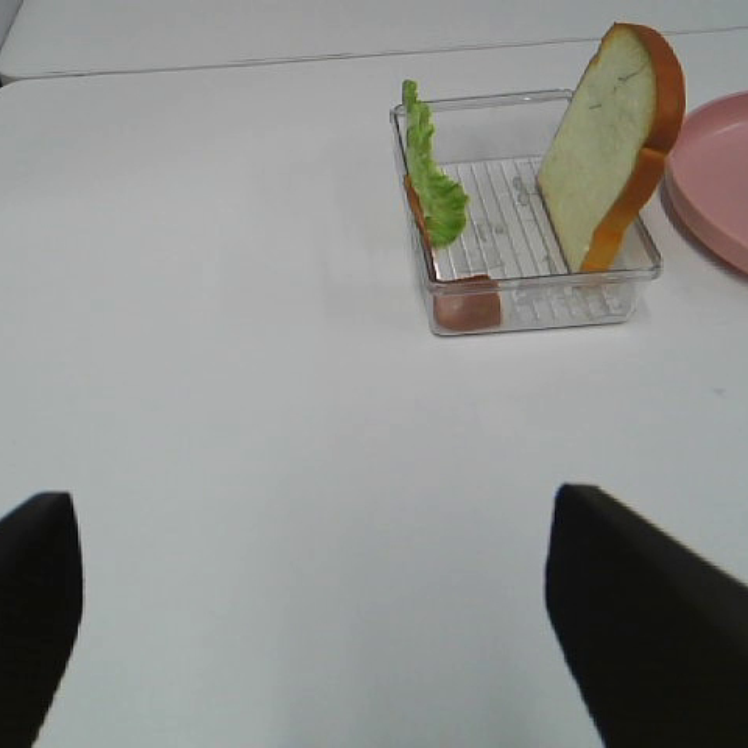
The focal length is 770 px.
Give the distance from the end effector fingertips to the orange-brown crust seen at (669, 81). The distance separating the orange-brown crust seen at (669, 81) from the fingertips is 38.4 cm.
